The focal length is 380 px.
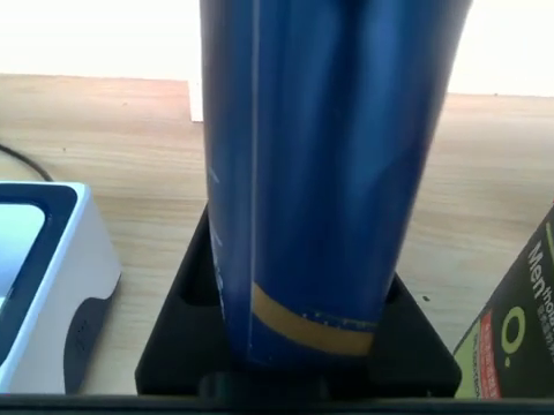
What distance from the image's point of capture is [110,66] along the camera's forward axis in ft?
1.330

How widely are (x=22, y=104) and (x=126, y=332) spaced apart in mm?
302

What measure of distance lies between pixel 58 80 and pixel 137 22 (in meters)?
0.119

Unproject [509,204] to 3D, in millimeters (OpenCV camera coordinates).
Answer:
(160, -2, 272)

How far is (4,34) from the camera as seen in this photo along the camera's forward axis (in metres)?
0.385

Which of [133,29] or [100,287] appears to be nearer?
[100,287]

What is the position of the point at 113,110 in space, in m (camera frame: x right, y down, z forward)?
(-0.159, -0.095, 0.355)

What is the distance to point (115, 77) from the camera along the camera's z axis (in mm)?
414

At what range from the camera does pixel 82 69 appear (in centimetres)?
41.0

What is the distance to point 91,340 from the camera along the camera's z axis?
168 millimetres

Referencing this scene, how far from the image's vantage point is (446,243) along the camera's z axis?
0.241 m

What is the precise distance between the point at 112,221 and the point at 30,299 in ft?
0.389

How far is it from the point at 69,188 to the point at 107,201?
9.4cm

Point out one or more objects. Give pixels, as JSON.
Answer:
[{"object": "dark green package", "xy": [545, 311]}]

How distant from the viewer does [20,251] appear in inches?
6.58

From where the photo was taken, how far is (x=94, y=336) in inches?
6.73

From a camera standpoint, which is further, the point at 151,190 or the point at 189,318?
the point at 151,190

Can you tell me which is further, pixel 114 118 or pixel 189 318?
pixel 114 118
